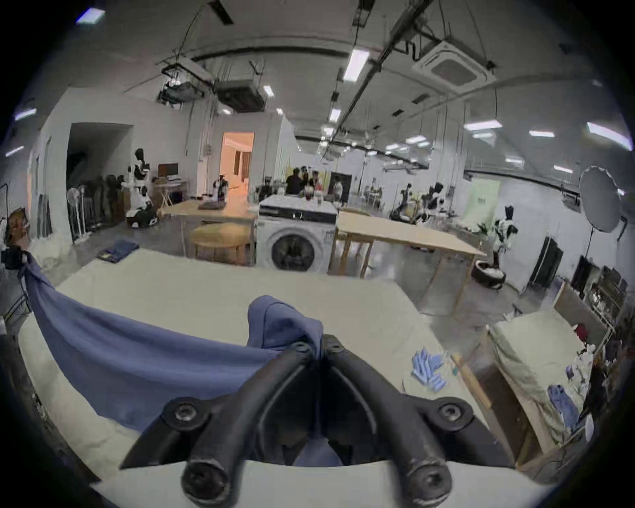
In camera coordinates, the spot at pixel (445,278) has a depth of 256.5 cm.
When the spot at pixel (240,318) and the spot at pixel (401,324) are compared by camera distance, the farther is the spot at pixel (401,324).
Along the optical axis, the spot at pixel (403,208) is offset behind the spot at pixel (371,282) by 493.9 cm.
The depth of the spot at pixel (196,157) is 447.9 cm.
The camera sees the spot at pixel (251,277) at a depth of 91.0 cm.
